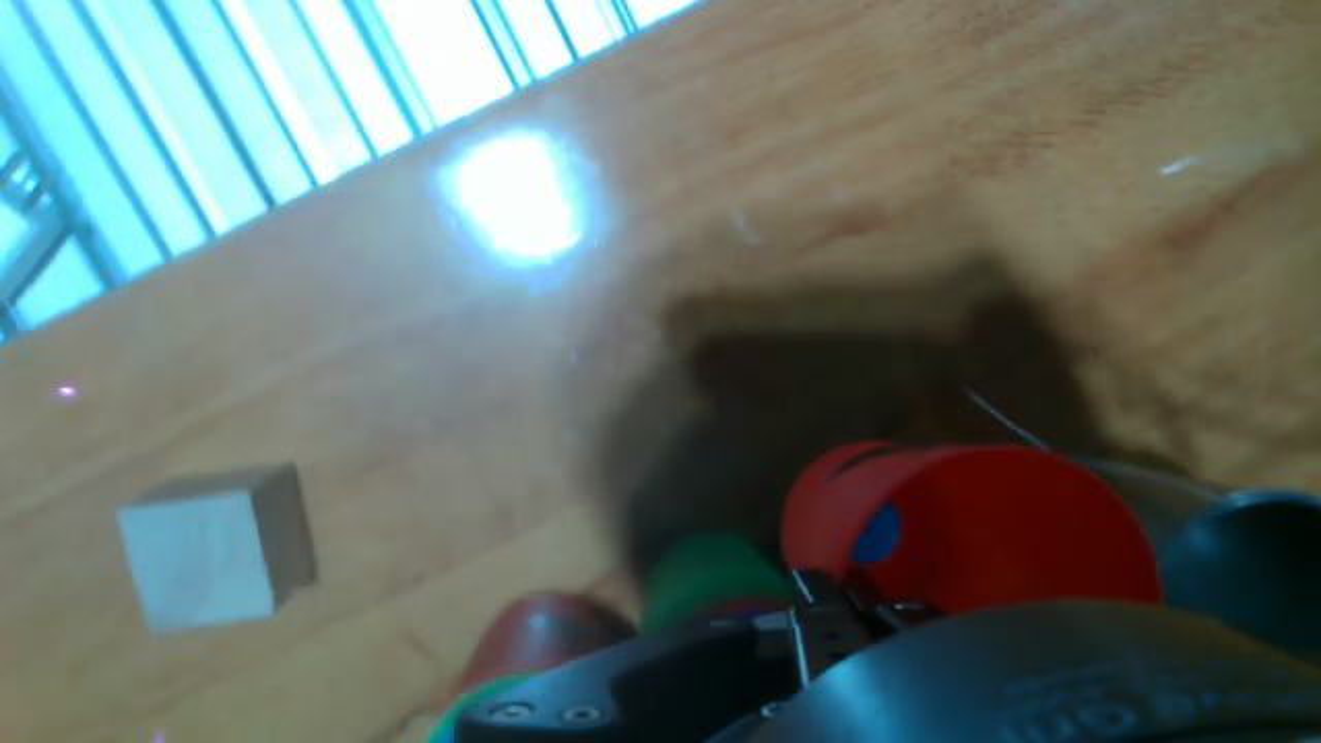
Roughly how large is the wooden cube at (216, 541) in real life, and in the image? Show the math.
Actual size ≈ 5.8 cm
Edge pixels: (203, 476), (233, 622)
Size in pixels = √((233 - 203)² + (622 - 476)²) = 149 px
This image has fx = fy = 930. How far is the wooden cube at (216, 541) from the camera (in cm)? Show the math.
Depth = focal length × actual size / size in pixels = 930 × 5.8 / 149 = 36.2 cm
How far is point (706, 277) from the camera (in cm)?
39.2
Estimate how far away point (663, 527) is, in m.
0.407
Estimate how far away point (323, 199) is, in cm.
37.4
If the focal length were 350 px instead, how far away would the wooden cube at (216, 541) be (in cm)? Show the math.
Depth = focal length × actual size / size in pixels = 350 × 5.8 / 149 = 13.6 cm
